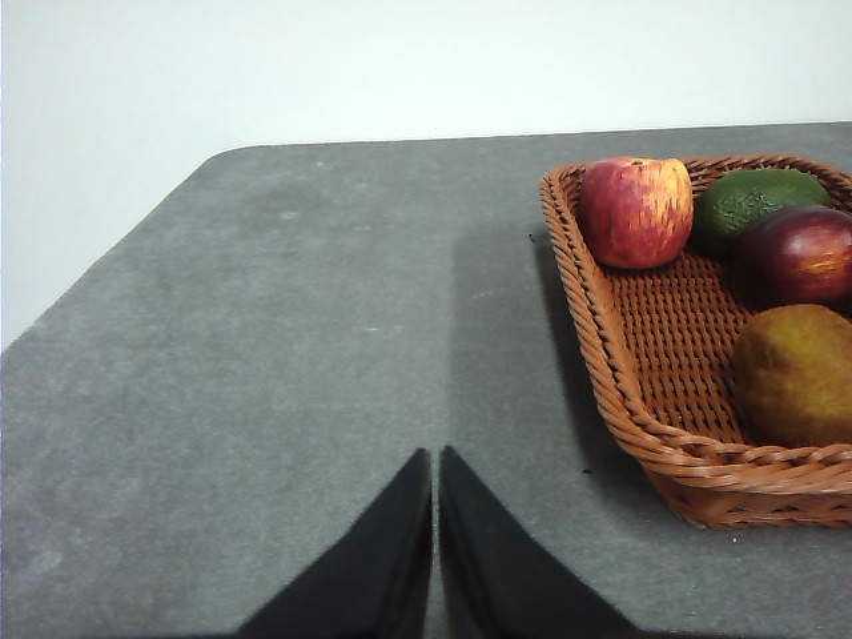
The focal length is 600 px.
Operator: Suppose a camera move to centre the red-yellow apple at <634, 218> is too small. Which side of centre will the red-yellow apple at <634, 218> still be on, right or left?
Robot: right
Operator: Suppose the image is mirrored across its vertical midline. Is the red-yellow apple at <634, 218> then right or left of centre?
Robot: left
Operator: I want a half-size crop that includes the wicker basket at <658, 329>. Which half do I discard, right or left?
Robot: left
